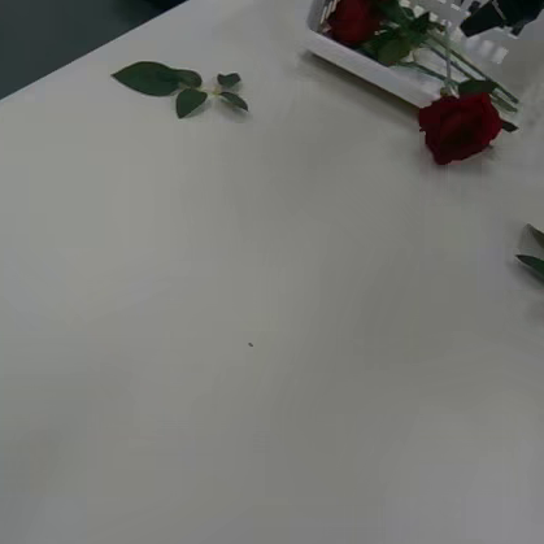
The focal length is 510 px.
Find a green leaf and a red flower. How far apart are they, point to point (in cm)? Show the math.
Green leaf: at (147, 78), depth ≈ 59.2 cm
Red flower: at (449, 130), depth ≈ 62.2 cm
Offset across the image ≈ 37.0 cm
Depth offset = 62.2 - 59.2 = 3.0 cm
Distance = √(offset across the image² + depth offset²) = √(37.0² + 3.0²) = 37.1 cm
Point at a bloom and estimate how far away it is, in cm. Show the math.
Location: (355, 17)
Edges: (339, 2), (366, 40)
Size in pixels = √((366 - 339)² + (40 - 2)²) = 47 px
Physical size ≈ 6.4 cm
Distance from the camera = focal length × physical size / size in pixels = 510 × 6.4 / 47 = 69.4 cm
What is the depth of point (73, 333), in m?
0.396
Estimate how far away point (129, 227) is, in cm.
46.8
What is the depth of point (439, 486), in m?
0.398
